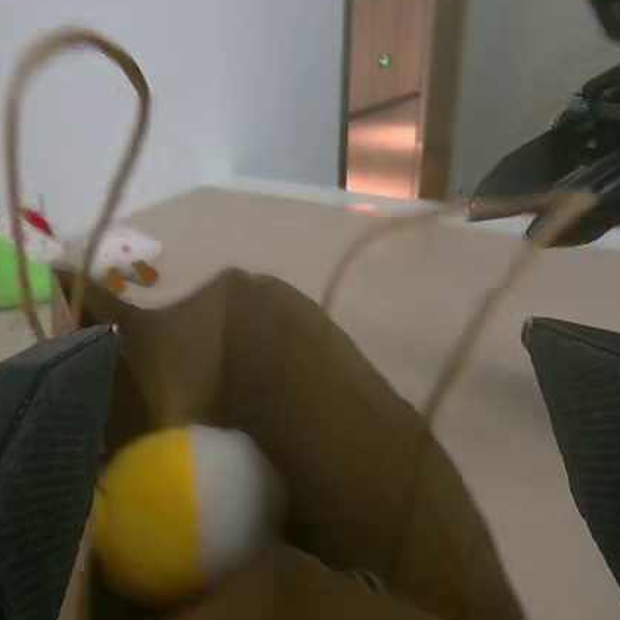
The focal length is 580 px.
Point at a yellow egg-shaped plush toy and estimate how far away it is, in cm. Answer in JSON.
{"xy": [189, 499], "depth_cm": 23.0}
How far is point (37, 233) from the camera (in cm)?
56.5
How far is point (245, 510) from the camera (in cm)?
23.5
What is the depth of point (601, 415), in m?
0.080
